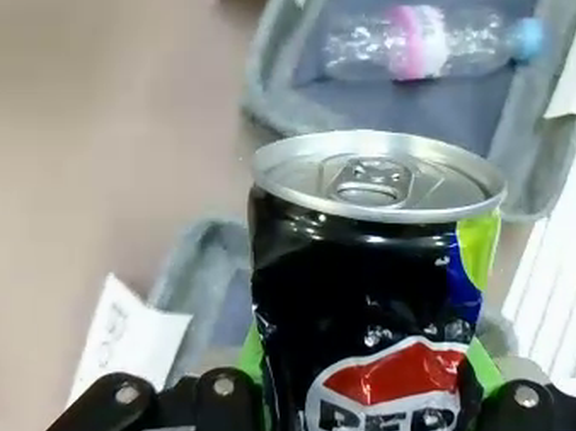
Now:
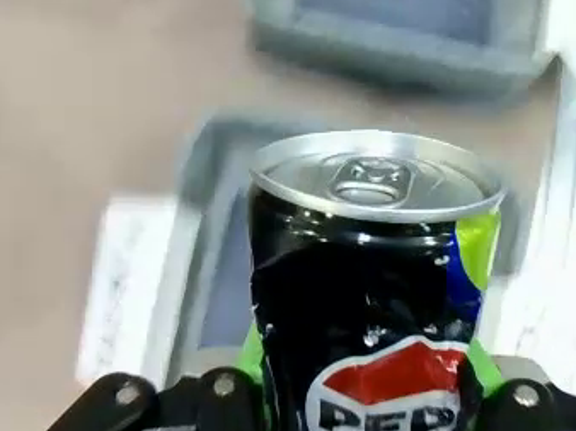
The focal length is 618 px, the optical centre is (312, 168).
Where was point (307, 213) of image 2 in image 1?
moved
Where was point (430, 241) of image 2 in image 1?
moved
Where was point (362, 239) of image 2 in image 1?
moved
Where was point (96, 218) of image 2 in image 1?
out of view
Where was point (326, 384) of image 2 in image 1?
moved
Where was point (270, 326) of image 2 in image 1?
on the gripper
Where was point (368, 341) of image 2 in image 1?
moved
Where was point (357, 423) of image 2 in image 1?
moved
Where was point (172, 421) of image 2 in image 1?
on the gripper
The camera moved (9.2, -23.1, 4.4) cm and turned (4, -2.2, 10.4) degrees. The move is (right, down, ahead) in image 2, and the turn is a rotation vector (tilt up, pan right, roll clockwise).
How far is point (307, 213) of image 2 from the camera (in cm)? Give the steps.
Same point in image 1: it moved, so can't triangulate
Estimated depth ≈ 11.1 cm
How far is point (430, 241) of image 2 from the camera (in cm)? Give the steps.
Same point in image 1: it moved, so can't triangulate
Estimated depth ≈ 10.9 cm
